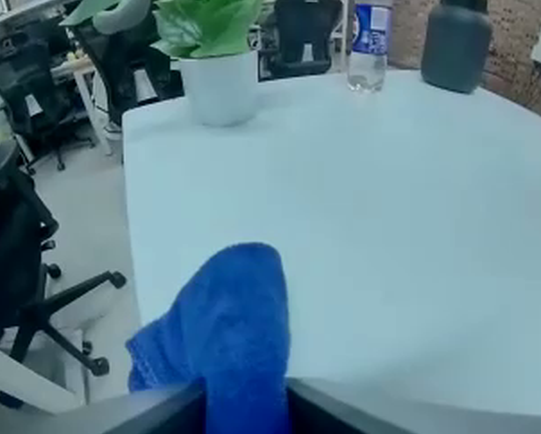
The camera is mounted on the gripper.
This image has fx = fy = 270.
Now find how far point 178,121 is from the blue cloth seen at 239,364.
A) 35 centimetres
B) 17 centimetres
A)
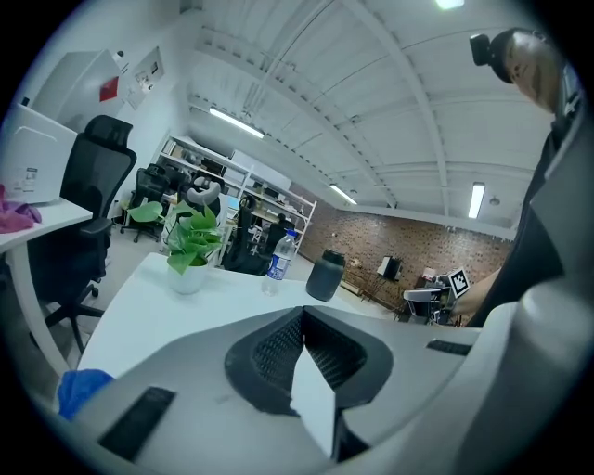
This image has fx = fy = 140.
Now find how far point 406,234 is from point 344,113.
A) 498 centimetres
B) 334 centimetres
B)
